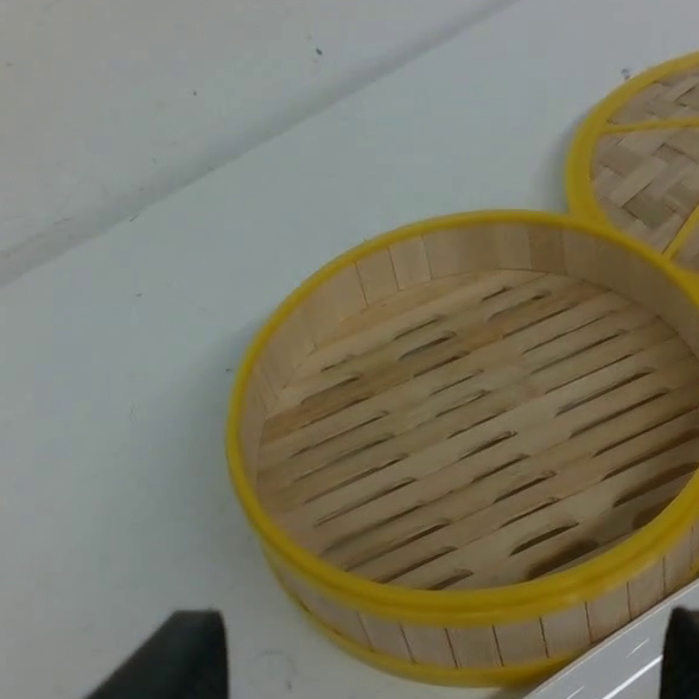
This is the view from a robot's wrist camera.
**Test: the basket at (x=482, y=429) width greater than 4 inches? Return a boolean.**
true

